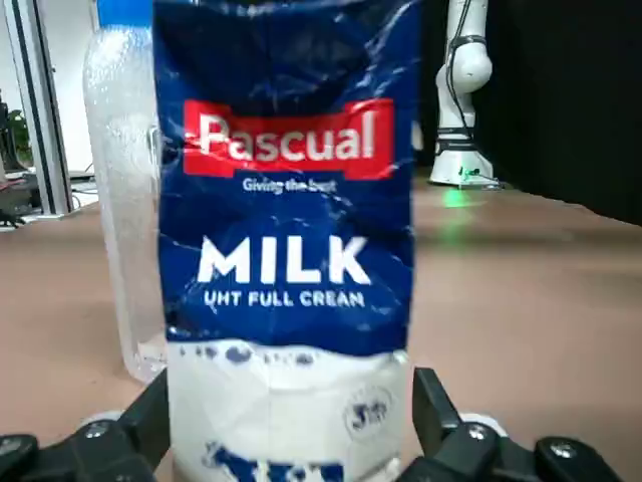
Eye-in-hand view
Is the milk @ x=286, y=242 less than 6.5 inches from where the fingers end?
yes
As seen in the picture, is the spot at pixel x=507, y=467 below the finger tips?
yes
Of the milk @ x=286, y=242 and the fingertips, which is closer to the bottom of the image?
the fingertips
